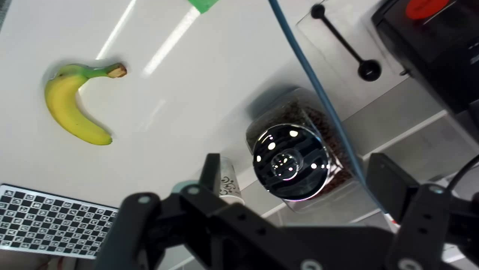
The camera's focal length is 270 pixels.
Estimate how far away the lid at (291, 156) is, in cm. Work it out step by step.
Real span: about 12.2 cm
Opposite edges: (291, 124), (291, 200)
Span in the image = 200 - 124 = 76 px
Distance = focal length * real span / span in the image = 270 * 12.2 / 76 = 43.3 cm
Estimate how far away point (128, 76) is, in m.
0.460
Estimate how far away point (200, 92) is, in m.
0.504
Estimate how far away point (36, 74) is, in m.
0.434
